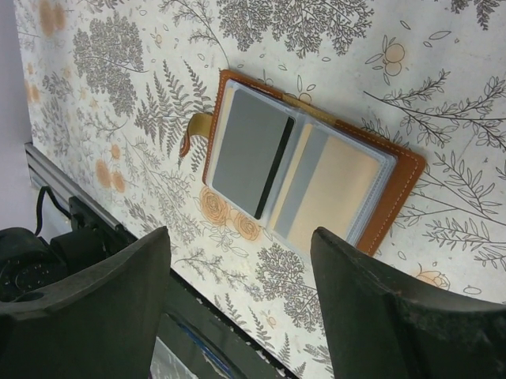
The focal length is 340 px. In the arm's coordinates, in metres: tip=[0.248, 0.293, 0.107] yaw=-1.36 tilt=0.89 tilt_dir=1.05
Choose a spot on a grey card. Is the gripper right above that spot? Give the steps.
Grey card: pixel (258, 128)
Going straight down, the gripper lands at: (338, 188)
Error right in the image ≈ -0.064 m
Error up in the image ≈ 0.031 m
Image right, in the arm's axes = (cos(yaw), sin(yaw)) = (cos(-1.36), sin(-1.36)) = (0.209, -0.978)
Image up, in the arm's axes = (-sin(yaw), cos(yaw)) = (0.978, 0.209)
Move = error right × image right + error up × image up = -0.064 × (0.209, -0.978) + 0.031 × (0.978, 0.209) = (0.017, 0.069) m
New position = tip + move = (0.248, 0.293) + (0.017, 0.069) = (0.265, 0.362) m
Distance to move = √(0.017² + 0.069²) = 0.071 m
Lined up (within 0.02 m)? 0.071 ≥ 0.02, so no
